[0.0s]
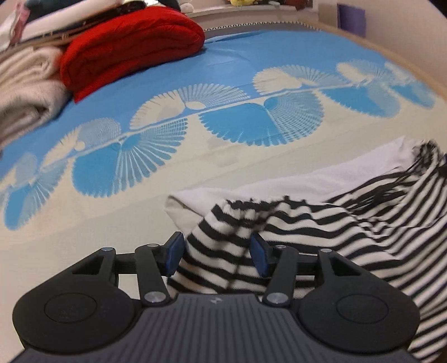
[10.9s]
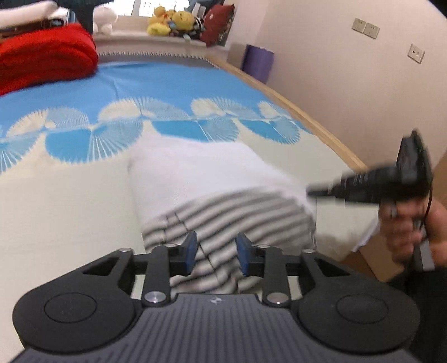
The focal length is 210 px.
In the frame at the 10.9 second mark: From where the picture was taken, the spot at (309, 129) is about 80cm away.
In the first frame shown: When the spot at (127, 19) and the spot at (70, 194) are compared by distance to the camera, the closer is the spot at (70, 194).
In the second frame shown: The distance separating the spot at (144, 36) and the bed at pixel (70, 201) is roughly 133cm.
